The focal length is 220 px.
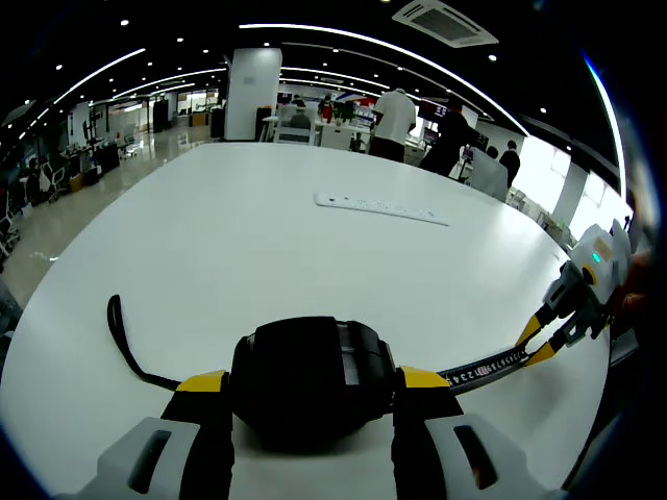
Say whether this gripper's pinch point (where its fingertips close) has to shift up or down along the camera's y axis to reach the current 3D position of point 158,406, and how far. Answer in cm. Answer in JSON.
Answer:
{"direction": "down", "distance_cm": 4.5}

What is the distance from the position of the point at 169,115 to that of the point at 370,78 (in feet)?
18.518

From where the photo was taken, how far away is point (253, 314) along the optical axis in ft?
0.610

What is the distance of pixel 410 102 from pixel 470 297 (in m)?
3.151

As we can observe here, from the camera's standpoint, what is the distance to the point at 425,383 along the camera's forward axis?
0.081 m

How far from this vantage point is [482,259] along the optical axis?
34.0 cm

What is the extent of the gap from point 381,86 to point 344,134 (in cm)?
416.8

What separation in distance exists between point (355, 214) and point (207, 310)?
0.278 meters

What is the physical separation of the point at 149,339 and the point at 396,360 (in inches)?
8.44

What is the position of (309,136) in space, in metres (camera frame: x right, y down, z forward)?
(-0.145, -1.552, 2.426)

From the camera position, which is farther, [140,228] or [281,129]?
[281,129]

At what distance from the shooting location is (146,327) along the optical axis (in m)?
0.147

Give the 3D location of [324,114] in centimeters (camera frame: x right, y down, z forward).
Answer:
(6.5, -253.5, 317.6)

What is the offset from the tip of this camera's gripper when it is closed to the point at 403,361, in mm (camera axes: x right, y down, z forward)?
(69, 27, 55)

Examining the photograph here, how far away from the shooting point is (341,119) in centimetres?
290.6

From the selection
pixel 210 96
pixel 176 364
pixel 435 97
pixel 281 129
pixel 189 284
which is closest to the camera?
pixel 176 364

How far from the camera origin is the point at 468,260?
0.323m

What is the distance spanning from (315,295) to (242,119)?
209.97 inches

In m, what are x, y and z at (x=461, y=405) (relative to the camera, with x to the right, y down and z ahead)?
(0.123, 0.125, 0.136)

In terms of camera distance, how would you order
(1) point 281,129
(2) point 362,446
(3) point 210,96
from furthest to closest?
(3) point 210,96
(1) point 281,129
(2) point 362,446

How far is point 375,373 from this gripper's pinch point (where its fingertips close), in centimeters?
4.3

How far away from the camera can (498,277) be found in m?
0.304

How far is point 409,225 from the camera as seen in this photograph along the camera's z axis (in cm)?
37.6

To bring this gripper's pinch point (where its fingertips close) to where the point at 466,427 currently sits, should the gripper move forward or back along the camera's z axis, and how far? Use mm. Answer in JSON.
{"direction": "back", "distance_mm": 67}

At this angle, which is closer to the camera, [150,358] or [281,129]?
[150,358]

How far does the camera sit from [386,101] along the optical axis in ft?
7.426

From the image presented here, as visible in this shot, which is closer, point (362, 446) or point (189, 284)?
point (362, 446)
